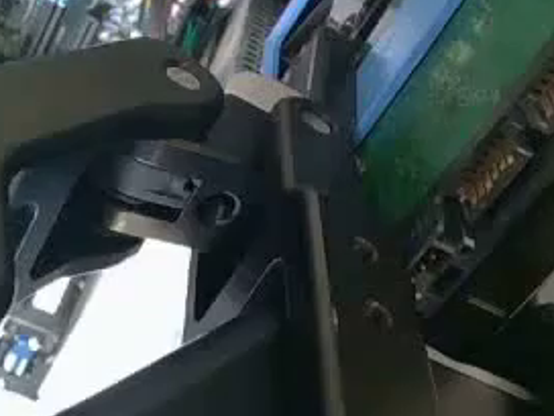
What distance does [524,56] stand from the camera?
0.336 feet

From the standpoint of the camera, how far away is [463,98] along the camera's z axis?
113 mm

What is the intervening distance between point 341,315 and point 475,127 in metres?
0.040

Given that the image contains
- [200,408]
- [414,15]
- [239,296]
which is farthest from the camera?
[414,15]

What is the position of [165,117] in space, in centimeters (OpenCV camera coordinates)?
(-1.4, -1.1, 10.2)

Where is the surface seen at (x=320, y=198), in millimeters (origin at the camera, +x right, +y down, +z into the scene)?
(5, -1, 98)

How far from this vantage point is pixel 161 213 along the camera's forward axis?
0.109 metres

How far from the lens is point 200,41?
430mm

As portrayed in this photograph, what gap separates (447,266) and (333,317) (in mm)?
35

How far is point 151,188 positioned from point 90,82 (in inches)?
0.63

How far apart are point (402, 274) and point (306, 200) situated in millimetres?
14

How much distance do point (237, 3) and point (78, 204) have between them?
32.9 centimetres

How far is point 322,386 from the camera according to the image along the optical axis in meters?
0.074

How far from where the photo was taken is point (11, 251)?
74 mm

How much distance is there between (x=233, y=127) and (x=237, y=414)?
4.9 centimetres

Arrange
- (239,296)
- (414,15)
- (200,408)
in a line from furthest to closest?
(414,15) > (239,296) > (200,408)

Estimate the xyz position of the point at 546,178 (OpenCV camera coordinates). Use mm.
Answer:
(34, -4, 98)

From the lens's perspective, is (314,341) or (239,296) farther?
(239,296)

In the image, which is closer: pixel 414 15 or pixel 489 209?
pixel 489 209

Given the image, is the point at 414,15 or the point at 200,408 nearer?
the point at 200,408

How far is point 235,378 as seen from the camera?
8.0 centimetres

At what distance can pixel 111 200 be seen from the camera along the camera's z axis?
10.7 centimetres

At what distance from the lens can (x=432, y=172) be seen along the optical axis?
11.3 cm
